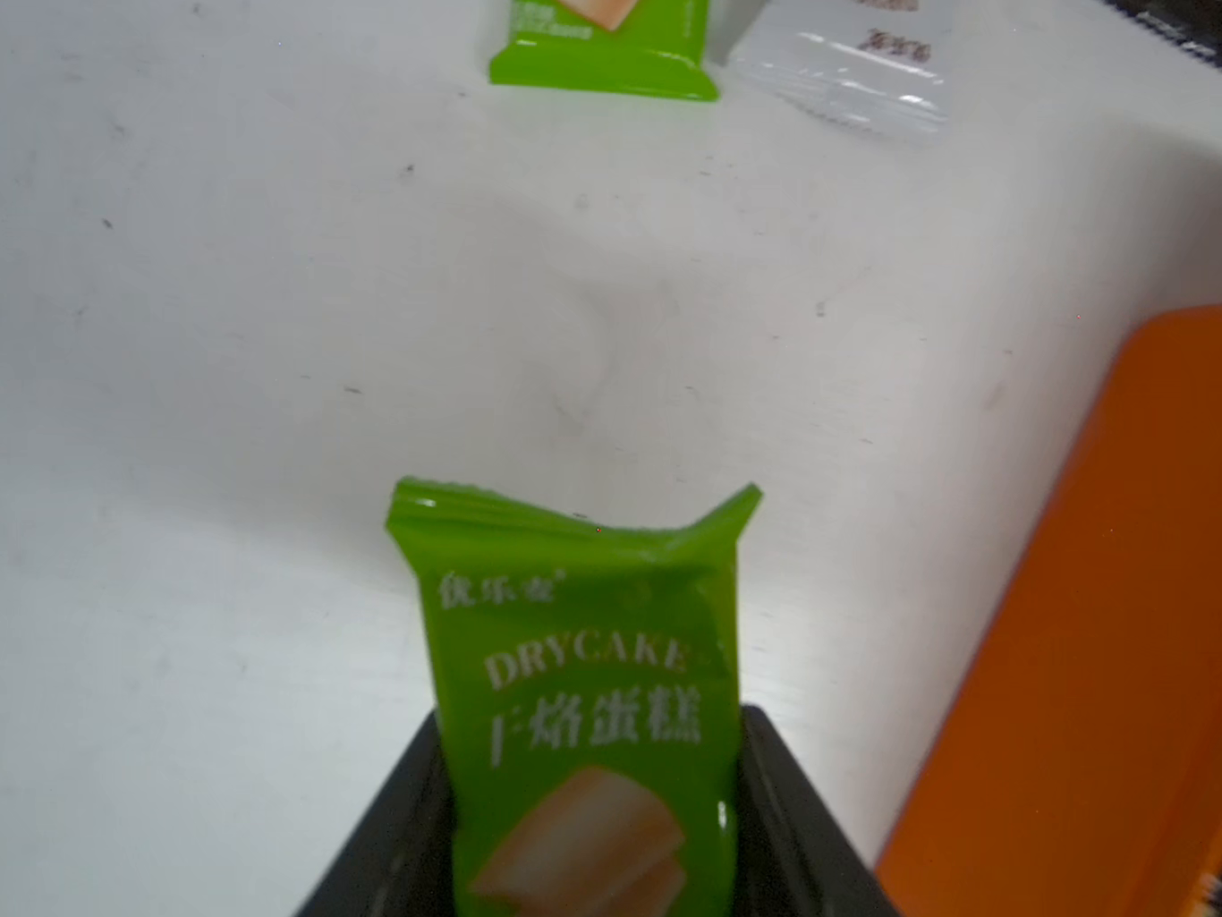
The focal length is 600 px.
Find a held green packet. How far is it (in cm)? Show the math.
Position in the image: (578, 607)
Edge pixels: (438, 708), (740, 714)
Size in pixels = √((740 − 438)² + (714 − 708)²) = 302 px
Actual size ≈ 3.9 cm
Distance from the camera = focal length × actual size / size in pixels = 600 × 3.9 / 302 = 7.7 cm
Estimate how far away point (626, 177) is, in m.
0.150
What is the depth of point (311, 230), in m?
0.147
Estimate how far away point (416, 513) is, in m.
0.076
